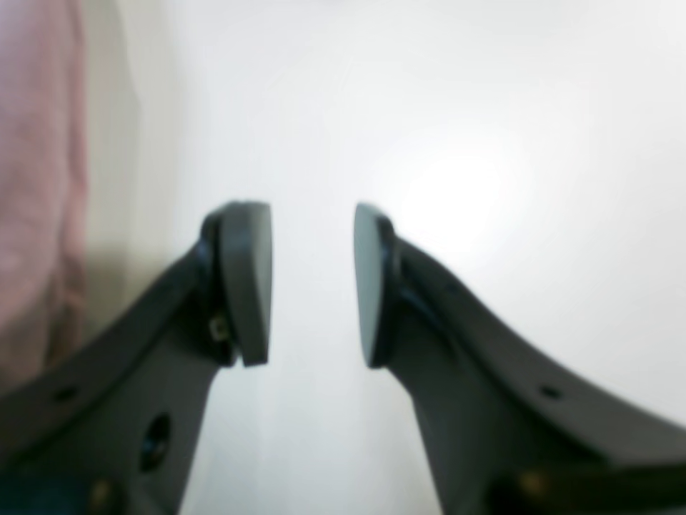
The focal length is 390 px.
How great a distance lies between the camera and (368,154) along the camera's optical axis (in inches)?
7.60

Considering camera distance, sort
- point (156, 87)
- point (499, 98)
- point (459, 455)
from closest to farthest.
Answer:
point (459, 455), point (156, 87), point (499, 98)

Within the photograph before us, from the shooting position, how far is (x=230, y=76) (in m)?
0.175

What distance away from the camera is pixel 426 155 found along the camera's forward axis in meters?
0.202

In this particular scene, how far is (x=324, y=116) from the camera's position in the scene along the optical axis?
187 millimetres

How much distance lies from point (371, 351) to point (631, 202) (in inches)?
8.86

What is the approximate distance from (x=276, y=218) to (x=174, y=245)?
47mm

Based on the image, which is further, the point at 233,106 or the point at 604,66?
the point at 604,66

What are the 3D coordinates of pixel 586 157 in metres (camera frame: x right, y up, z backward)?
(0.136, 0.056, -0.232)

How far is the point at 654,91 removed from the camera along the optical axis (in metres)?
0.247

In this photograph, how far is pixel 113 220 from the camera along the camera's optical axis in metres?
0.158

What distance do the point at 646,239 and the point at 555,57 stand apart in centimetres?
11.8

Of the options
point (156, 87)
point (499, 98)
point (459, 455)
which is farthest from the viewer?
point (499, 98)

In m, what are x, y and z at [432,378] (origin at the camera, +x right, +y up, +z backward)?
(0.017, -0.023, -0.078)

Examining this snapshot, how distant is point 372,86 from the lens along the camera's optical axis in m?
0.195

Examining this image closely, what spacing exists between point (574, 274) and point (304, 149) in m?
0.164

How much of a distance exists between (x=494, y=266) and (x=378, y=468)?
4.62 inches

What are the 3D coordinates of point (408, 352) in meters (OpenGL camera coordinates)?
(0.014, -0.021, -0.086)

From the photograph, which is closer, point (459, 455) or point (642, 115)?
point (459, 455)

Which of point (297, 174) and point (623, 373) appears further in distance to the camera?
point (623, 373)

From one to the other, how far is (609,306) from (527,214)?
7.5 cm

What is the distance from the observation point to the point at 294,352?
0.181m

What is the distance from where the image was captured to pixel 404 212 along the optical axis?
198 mm
